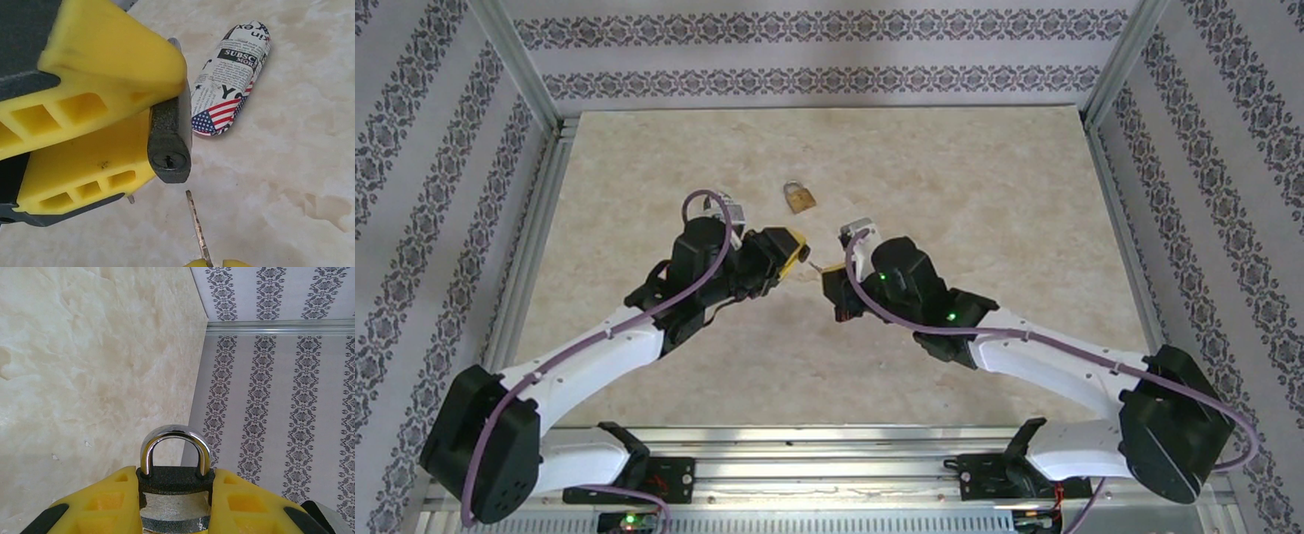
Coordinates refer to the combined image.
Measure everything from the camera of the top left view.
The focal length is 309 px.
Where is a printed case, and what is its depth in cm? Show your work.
Position in the image: (231, 76)
Edge pixels: (204, 65), (251, 90)
Apparent span = sqrt((251 - 204)^2 + (90 - 65)^2) = 53 px
Actual span: about 6.3 cm
Distance = focal length * actual span / apparent span = 309 * 6.3 / 53 = 36.7 cm
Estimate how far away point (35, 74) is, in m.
0.07
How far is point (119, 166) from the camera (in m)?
0.11
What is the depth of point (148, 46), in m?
0.09
